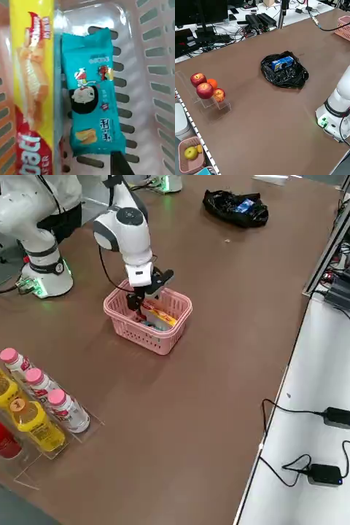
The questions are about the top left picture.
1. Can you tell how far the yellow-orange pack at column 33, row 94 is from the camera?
Roughly 5.9in from the viewpoint.
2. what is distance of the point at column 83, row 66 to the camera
Roughly 8.3in.
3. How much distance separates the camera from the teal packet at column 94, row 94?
Roughly 8.4in.
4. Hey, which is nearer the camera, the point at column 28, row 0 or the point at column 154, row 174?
That's the point at column 28, row 0.
